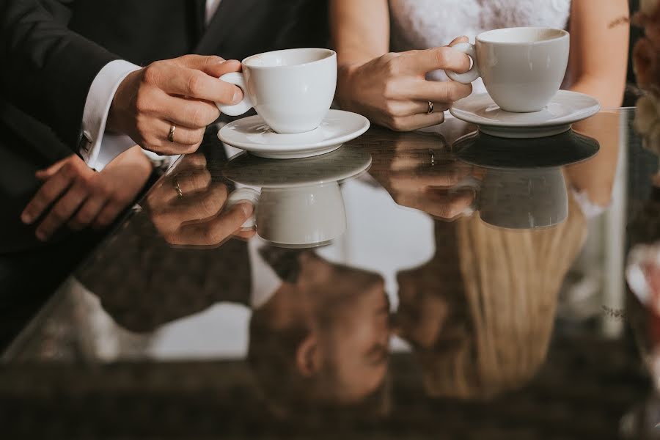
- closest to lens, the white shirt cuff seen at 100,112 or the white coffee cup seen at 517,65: white coffee cup
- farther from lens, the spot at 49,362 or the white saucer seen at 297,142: white saucer seen at 297,142
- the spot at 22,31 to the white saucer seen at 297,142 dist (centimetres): 49.7
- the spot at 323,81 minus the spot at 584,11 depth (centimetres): -37.5
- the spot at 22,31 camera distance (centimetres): 129.6
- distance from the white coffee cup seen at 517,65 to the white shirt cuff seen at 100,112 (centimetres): 46.9
